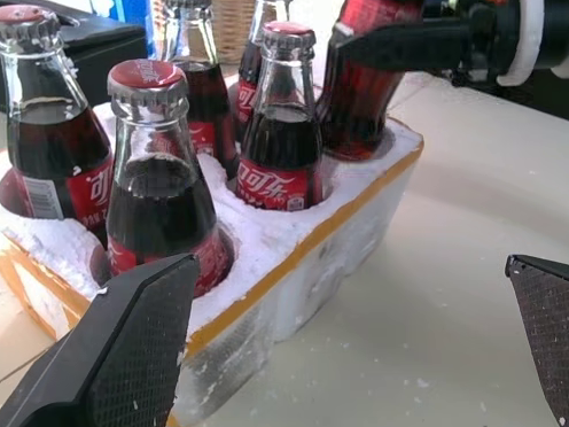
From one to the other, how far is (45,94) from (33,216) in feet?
0.194

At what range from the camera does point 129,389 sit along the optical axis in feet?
0.222

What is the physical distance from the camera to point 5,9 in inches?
8.36

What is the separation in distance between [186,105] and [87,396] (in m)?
0.138

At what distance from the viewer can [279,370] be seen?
0.947 feet

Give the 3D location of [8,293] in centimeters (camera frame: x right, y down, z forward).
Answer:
(-19.6, 5.7, 32.9)

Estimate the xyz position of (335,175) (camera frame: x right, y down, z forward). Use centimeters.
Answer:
(3.3, -2.5, 29.1)

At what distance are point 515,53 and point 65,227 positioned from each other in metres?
0.253

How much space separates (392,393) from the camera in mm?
279

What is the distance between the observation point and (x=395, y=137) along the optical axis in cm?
33.0

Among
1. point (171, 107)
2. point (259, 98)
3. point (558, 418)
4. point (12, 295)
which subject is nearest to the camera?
point (558, 418)

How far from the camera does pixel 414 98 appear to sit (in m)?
0.666

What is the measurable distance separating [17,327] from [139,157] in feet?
0.667

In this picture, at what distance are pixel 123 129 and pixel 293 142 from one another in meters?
0.099

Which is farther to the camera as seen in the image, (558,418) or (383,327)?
(383,327)

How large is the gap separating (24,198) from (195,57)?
0.124m

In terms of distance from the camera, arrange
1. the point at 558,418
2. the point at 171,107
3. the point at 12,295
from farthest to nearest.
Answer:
the point at 12,295 → the point at 171,107 → the point at 558,418

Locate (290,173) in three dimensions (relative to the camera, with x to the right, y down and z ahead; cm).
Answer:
(0.4, -2.2, 25.5)

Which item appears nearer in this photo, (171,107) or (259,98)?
(171,107)

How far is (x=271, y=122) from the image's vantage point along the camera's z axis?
9.67 inches

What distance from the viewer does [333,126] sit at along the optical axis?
0.297 meters

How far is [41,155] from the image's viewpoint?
0.215 m

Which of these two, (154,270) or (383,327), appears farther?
(383,327)
